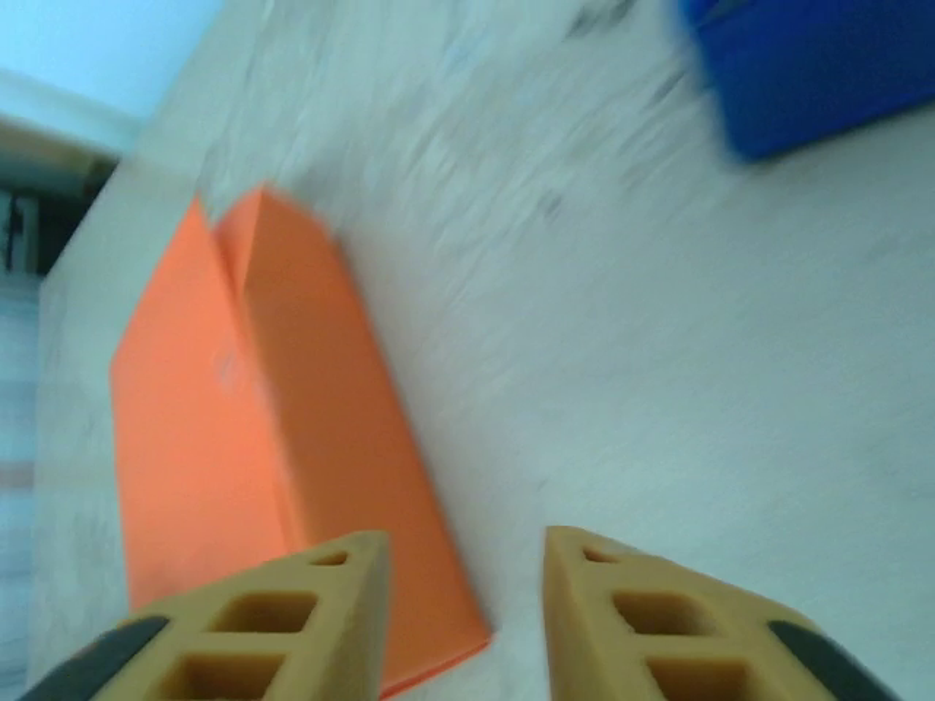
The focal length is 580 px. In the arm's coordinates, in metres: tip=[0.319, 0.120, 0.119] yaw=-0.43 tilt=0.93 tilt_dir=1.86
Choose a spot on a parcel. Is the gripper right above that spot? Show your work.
Parcel: at (279, 438)
Going straight down, the gripper lands at: (707, 508)
Gap right in the picture ≈ -0.125 m
Gap up in the picture ≈ 0.021 m
Picture right, in the arm's axes = (cos(yaw), sin(yaw)) = (cos(-0.43), sin(-0.43)) = (0.909, -0.417)
Picture up, in the arm's axes = (-sin(yaw), cos(yaw)) = (0.417, 0.909)
Move = gap right × picture right + gap up × picture up = -0.125 × (0.909, -0.417) + 0.021 × (0.417, 0.909) = (-0.105, 0.071) m
Goal = tip + move = (0.319, 0.120) + (-0.105, 0.071) = (0.214, 0.191) m
Length of the move = √((-0.105)² + 0.071²) = 0.127 m
Lined up (within 0.02 m)? 0.127 ≥ 0.02, so no
